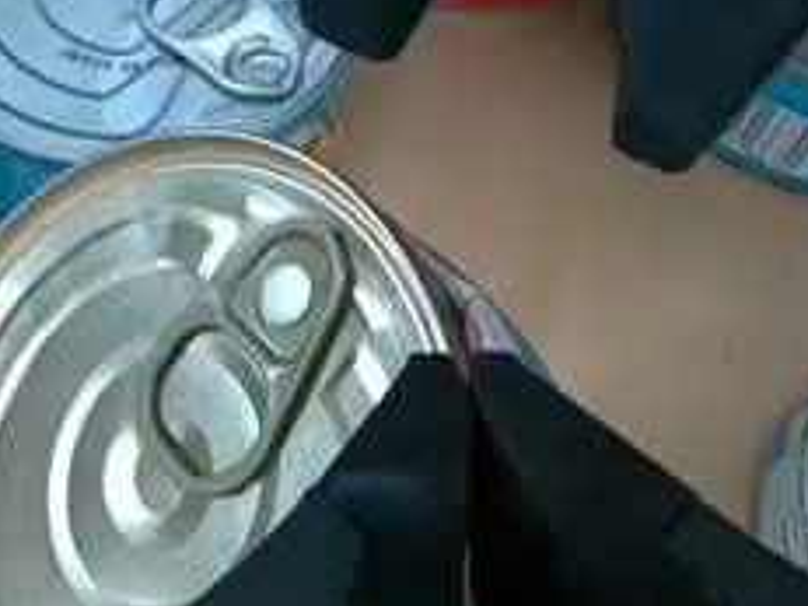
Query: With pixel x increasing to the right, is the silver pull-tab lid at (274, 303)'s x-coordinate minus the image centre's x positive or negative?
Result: negative
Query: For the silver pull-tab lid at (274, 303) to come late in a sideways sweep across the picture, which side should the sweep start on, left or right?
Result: right
